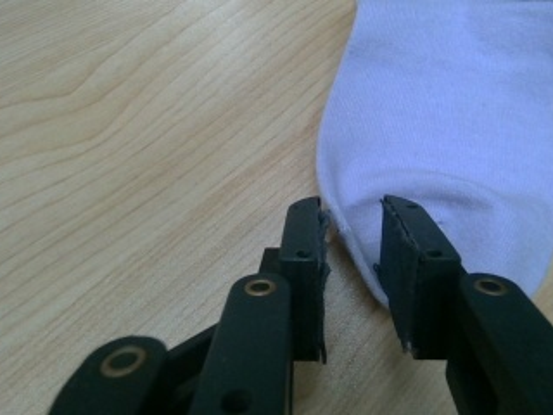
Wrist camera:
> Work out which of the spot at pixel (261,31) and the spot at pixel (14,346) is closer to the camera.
The spot at pixel (14,346)
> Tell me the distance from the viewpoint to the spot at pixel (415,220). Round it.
Approximately 8 centimetres
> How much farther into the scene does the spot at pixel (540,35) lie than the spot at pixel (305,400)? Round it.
Approximately 4 centimetres
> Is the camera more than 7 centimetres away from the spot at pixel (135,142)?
Yes
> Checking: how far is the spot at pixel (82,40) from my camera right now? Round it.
Approximately 16 centimetres
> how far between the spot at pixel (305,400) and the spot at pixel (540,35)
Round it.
Approximately 16 centimetres
